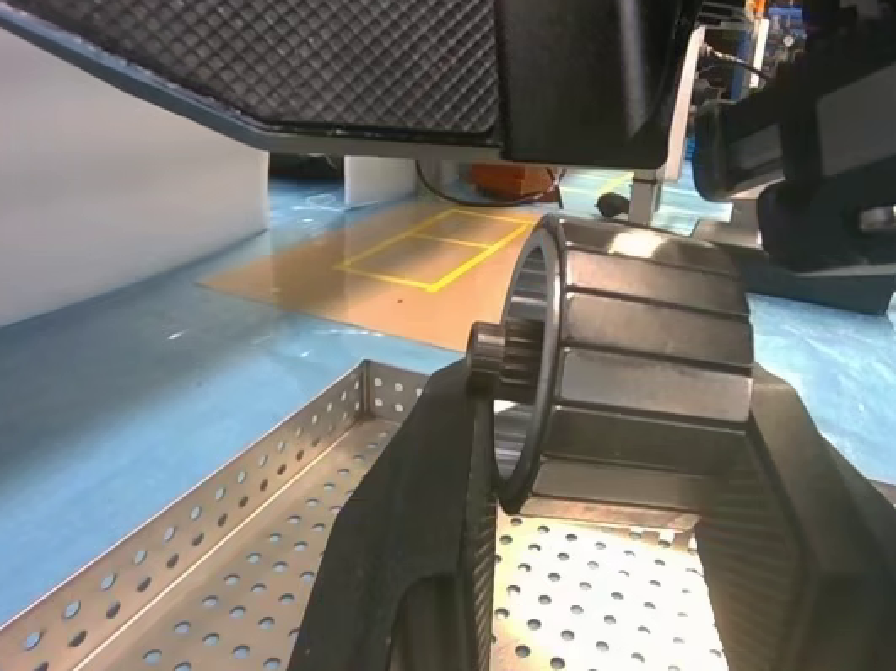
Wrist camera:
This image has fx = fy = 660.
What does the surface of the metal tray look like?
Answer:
It is covered with rows of small round holes.
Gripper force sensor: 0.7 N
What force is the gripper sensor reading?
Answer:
The gripper force sensor reads 0.7 N.
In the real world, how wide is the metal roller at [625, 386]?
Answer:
0.035 m
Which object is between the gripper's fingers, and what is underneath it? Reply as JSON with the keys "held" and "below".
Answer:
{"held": "ridged metal ring", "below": "perforated metal tray"}
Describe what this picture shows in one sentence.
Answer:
A black gripper holds a ridged, ring-shaped dark metal part above a perforated metal tray, with a blue floor and an area outlined in yellow behind it.
